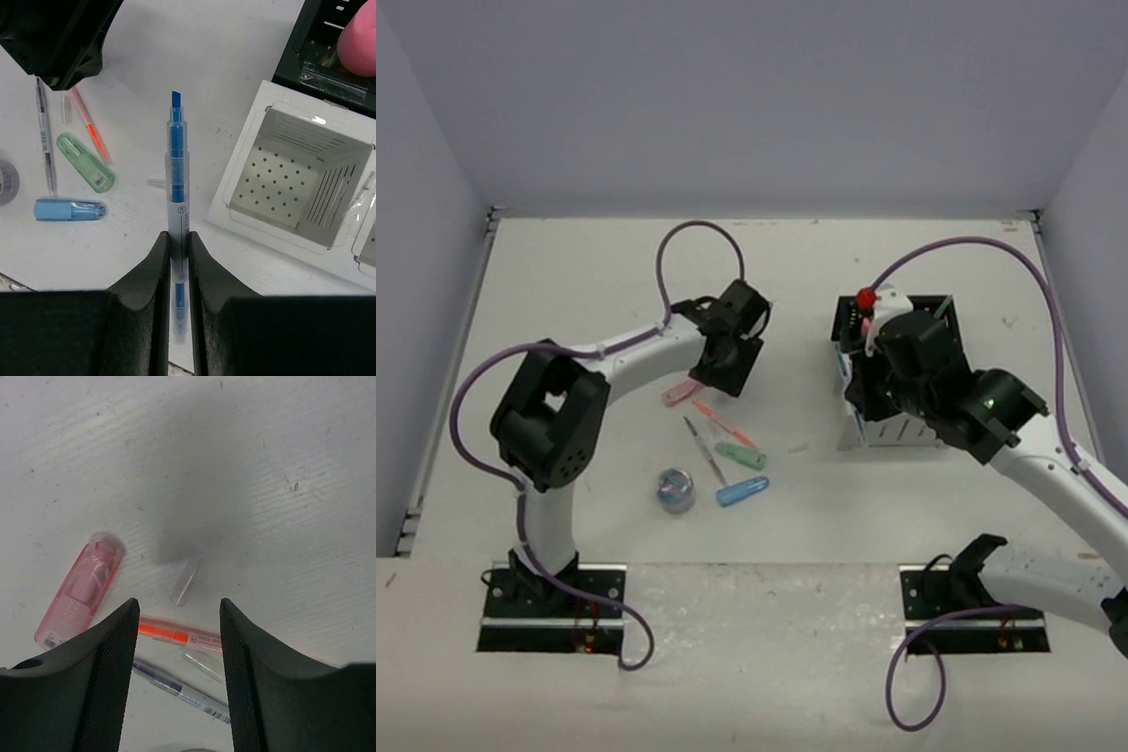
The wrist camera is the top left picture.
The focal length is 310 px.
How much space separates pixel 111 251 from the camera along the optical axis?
1.184 ft

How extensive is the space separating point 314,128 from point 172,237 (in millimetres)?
141

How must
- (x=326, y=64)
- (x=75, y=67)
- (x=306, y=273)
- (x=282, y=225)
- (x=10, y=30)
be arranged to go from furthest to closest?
(x=306, y=273) > (x=282, y=225) > (x=75, y=67) > (x=326, y=64) > (x=10, y=30)

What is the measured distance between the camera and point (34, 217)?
0.373m

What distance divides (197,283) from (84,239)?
31.0 cm

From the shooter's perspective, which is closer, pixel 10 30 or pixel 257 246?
pixel 10 30

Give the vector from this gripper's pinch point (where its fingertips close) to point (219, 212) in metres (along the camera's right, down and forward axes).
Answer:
(0.026, -0.003, 0.066)

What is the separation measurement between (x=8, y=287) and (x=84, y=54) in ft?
0.978

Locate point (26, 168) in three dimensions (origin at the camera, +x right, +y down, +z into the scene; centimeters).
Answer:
(-19.9, -2.5, 37.4)

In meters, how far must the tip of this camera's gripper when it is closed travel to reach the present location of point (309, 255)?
0.107

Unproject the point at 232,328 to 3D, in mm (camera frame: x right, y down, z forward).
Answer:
(5, 15, 32)

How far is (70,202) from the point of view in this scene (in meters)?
0.355

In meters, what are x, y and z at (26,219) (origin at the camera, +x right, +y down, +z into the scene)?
(-0.200, 0.039, 0.375)

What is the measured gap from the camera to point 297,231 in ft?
0.972

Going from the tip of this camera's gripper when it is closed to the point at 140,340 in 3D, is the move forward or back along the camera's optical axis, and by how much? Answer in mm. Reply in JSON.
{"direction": "back", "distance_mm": 99}

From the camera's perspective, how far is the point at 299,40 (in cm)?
20.7

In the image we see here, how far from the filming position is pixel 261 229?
0.211m

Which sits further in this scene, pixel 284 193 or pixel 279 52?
pixel 279 52

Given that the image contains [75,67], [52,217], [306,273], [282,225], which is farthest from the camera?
[52,217]

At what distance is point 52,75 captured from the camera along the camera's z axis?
25.0 centimetres

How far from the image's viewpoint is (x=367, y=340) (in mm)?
30

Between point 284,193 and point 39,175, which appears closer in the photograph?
point 284,193

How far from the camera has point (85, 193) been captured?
36.4cm

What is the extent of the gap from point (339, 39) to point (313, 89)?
0.040 meters

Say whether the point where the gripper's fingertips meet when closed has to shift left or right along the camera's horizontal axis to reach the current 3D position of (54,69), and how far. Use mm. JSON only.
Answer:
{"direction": "left", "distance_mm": 105}

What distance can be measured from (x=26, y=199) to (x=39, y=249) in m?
0.064

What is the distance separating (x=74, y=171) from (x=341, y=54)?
29.5 cm
